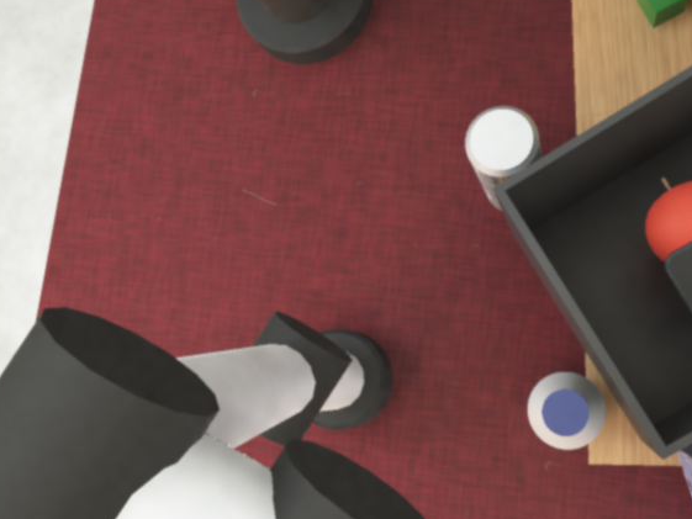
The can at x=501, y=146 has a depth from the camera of 0.549 m.
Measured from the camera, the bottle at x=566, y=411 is 0.491 m away.
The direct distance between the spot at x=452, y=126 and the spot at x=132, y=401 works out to 0.521 m.
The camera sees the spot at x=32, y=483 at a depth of 0.233 m.
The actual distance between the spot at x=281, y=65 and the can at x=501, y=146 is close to 0.293 m.
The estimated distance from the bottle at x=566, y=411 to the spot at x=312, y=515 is 0.283 m.
